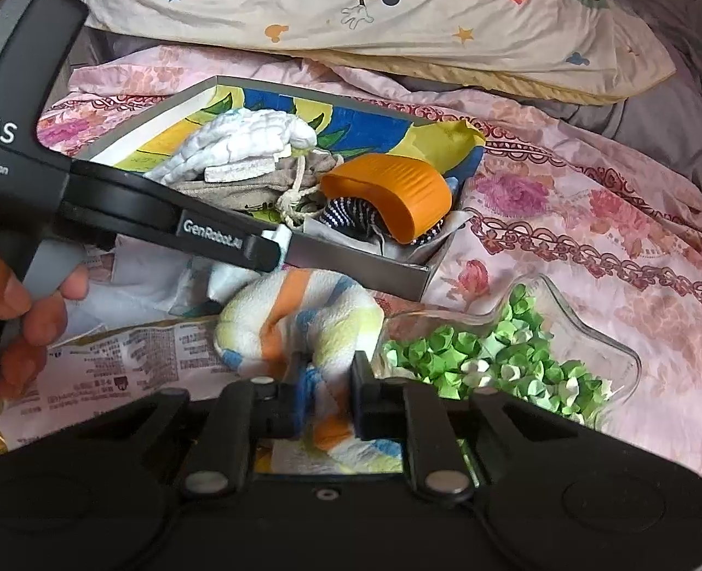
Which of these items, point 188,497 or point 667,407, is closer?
point 188,497

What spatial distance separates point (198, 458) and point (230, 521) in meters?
0.018

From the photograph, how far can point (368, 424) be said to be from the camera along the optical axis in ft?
0.325

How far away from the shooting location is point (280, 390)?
0.104 metres

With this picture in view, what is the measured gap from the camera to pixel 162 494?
5.0 centimetres

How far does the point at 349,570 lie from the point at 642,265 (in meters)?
0.486

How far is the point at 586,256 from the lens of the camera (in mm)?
387

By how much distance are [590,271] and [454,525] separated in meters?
0.405

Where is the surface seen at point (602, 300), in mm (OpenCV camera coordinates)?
(251, 14, 350)

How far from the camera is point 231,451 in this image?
6.5cm

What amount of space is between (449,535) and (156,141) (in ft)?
1.914

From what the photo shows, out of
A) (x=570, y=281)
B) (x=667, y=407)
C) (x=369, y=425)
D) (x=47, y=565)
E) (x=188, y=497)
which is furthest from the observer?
(x=570, y=281)

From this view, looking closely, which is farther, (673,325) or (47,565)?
(673,325)

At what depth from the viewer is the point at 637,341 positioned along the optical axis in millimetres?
316

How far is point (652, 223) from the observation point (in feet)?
1.367

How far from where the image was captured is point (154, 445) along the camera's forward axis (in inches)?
2.52

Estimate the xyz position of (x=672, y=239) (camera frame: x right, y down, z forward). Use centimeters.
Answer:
(42.4, -6.1, 40.7)
